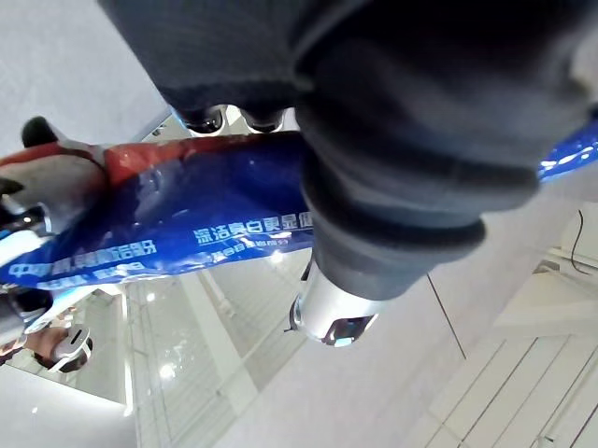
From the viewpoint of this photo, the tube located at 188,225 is 12 centimetres away.
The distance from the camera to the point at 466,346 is 123 centimetres.
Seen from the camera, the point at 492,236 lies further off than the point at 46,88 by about 67 centimetres.
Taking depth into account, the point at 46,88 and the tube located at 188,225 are 38 centimetres apart.
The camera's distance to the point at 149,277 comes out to 13 centimetres.
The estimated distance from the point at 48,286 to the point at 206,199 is 9 centimetres.
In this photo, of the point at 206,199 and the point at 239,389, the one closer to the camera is the point at 206,199.
